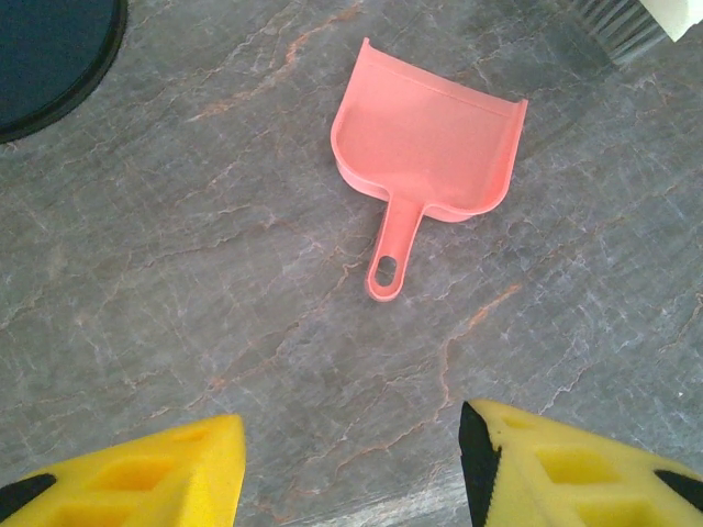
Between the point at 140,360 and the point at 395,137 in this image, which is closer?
the point at 140,360

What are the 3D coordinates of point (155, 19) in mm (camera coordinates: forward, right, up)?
(346, -154, 199)

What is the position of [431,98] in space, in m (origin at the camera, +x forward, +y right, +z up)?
(0.354, 0.070, 0.137)

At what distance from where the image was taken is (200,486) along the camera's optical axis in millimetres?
69

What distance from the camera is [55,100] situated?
31.3 cm

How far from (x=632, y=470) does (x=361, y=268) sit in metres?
0.27

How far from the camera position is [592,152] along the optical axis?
362 millimetres

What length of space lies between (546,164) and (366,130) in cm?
15.2

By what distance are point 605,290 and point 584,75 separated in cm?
18.9

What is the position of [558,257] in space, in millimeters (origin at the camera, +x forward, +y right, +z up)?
(343, 169, 6)

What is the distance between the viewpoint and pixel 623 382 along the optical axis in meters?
0.33

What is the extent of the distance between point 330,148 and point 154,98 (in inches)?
5.61

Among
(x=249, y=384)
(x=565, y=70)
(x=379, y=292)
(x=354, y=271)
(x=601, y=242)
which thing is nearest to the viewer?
(x=379, y=292)

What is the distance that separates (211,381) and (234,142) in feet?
0.59

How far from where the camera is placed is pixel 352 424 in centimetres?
30.7

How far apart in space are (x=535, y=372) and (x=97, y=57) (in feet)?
1.34

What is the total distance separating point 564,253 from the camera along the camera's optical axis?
344 mm

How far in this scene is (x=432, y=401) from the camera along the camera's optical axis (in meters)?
0.32

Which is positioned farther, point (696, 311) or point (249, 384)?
point (696, 311)

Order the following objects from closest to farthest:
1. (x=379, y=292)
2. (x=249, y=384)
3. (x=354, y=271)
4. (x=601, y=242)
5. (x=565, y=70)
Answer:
(x=379, y=292)
(x=249, y=384)
(x=354, y=271)
(x=601, y=242)
(x=565, y=70)

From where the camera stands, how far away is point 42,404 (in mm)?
291

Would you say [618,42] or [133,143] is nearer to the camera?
[133,143]

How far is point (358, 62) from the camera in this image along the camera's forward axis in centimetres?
34.5
